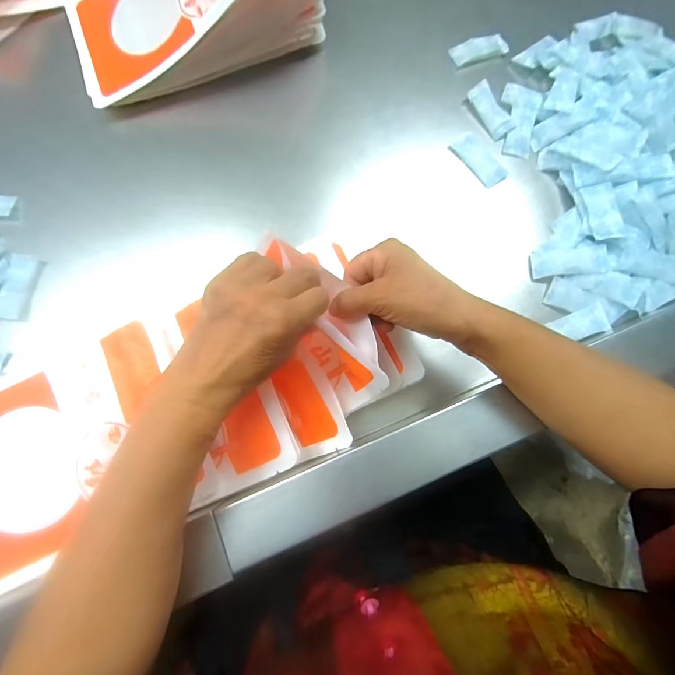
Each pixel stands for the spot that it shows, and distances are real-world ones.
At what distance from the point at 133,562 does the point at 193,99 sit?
1.548 feet

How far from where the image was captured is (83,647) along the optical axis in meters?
0.206

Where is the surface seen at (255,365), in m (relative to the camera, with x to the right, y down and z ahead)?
(-0.052, 0.018, 0.242)

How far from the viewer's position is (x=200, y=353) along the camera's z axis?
0.247m

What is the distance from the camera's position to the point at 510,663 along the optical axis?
0.200m

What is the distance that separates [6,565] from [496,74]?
0.695 m

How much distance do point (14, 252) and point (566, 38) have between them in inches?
26.25

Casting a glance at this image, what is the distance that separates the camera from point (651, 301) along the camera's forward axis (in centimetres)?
36.6

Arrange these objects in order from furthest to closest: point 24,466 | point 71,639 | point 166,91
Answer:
point 166,91 → point 24,466 → point 71,639

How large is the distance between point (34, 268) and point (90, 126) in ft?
0.591

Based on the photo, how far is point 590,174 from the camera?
0.394m

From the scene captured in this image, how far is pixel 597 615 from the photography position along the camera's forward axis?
8.61 inches

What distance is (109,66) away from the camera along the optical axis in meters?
0.426

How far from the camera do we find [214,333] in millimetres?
244

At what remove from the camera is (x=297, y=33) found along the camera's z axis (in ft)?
1.397

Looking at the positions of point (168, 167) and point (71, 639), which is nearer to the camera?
point (71, 639)

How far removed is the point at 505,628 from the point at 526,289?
0.296m

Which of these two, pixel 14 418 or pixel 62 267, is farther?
pixel 62 267

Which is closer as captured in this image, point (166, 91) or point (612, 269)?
point (612, 269)

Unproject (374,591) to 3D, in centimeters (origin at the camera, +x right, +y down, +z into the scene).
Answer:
(2.5, 17.1, 25.6)

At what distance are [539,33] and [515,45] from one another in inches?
1.56

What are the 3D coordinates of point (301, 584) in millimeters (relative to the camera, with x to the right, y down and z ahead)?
(-37, 248, 382)

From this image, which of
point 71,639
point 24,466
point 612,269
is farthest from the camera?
point 612,269
